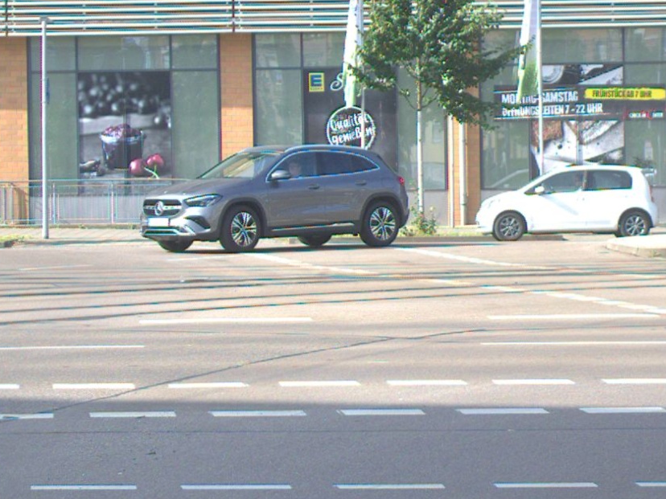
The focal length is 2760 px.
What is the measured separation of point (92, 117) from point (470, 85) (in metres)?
12.4

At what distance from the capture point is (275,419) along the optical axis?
15.0 meters

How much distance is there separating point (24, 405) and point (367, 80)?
49.7 m

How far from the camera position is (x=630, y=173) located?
53651 millimetres

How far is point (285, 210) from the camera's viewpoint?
4118cm

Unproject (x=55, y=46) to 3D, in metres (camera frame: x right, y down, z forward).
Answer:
(-6.62, -4.82, 65.59)

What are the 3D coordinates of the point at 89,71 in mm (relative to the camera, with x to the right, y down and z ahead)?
(-5802, -4214, 65618)

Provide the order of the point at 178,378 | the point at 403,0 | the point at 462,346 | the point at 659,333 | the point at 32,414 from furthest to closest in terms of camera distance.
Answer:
1. the point at 403,0
2. the point at 659,333
3. the point at 462,346
4. the point at 178,378
5. the point at 32,414

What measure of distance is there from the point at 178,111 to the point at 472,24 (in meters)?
11.7

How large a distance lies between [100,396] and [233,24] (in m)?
48.7

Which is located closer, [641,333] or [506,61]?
[641,333]

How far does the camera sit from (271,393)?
1648cm

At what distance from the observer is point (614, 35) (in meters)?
65.0

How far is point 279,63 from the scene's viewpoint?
214 feet

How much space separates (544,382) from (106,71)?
49010mm

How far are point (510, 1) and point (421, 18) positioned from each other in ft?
28.5

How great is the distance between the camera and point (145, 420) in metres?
15.0

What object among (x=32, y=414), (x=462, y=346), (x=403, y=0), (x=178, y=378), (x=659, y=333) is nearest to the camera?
(x=32, y=414)

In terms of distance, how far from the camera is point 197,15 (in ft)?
213

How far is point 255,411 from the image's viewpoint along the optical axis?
15477 mm

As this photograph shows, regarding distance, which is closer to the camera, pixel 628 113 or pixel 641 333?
pixel 641 333

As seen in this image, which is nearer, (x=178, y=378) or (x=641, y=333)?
(x=178, y=378)

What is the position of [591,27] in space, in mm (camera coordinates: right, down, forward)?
(6107, -5206, 65062)
